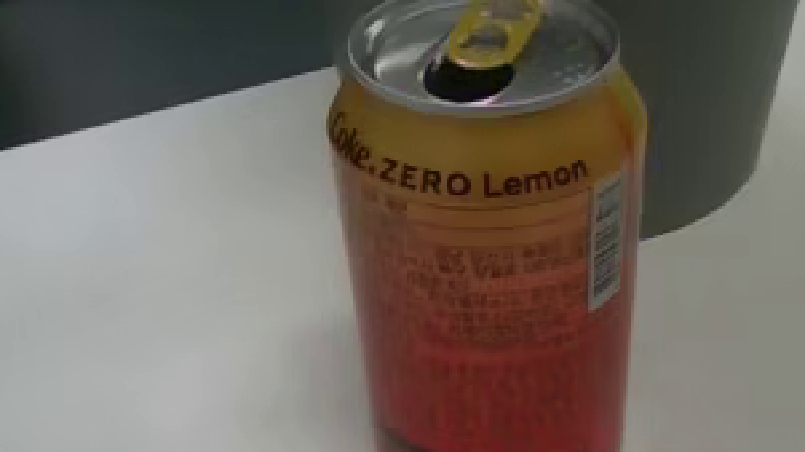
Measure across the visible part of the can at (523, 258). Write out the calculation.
True span: about 6.1 cm
Edge pixels: (349, 258), (635, 258)
Span in the image = 635 - 349 = 286 px
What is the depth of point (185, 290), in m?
0.345
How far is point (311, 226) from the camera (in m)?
0.370
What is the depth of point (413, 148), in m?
0.197
